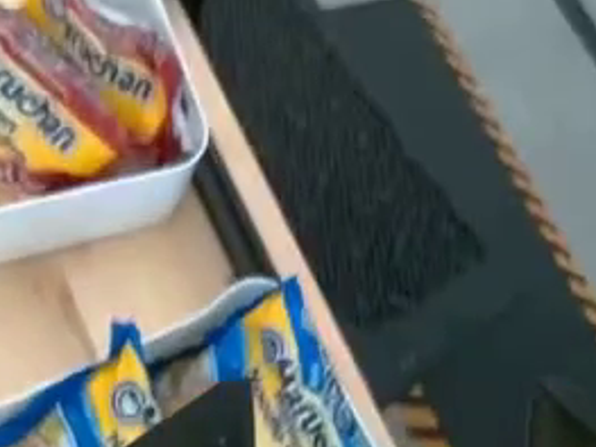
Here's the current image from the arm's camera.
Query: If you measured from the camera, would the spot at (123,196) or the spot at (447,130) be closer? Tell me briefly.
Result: Looks like the spot at (123,196).
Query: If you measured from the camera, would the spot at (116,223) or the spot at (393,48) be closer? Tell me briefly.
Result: Looks like the spot at (116,223).
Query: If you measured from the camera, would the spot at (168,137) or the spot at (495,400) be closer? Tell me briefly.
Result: Looks like the spot at (168,137).
